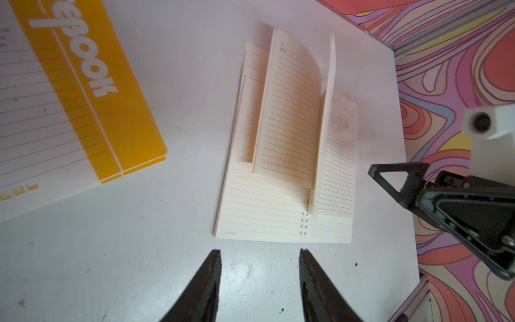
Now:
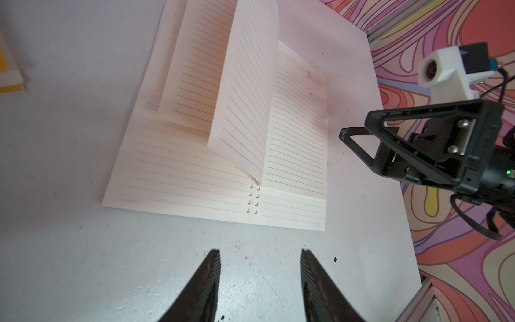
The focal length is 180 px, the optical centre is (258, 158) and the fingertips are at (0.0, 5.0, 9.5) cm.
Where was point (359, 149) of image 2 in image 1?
[387, 185]
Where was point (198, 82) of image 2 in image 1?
[277, 142]
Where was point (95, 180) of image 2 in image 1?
[210, 220]
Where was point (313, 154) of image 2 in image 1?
[346, 180]
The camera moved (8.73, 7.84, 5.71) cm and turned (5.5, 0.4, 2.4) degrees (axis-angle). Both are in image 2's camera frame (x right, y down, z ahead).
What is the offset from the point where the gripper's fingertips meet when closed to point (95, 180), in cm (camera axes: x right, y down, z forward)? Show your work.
Match in image 1: (210, 220)
Lens distortion: small
With the camera's turn undone = (210, 220) rotated by (-5.5, -0.4, -2.4) degrees = (210, 242)
Parallax in x = 210 - 95 = 115 px
Pixels from centre = 210 - 258 = -48 px
Depth = (focal length · move right - pixels from centre · move ahead) / parallax = (180 · 8.73 - (-48) · 5.71) / 115 = (1571.4 - (-274.08)) / 115 = 1845.48 / 115 = 16.0 cm
Right of the camera = (x - centre x) · depth / focal length = (95 - 258) · 16.0 / 180 = -14.5 cm
Down from the camera = (y - centre y) · depth / focal length = (180 - 158) · 16.0 / 180 = 2.0 cm
From the fingertips = (right, down, depth) - fingertips = (-14.5, 2.0, 16.0) - (0.0, 5.0, 9.5) = (-14.5, -3.0, 6.5) cm
Is that point where the fingertips would close? no
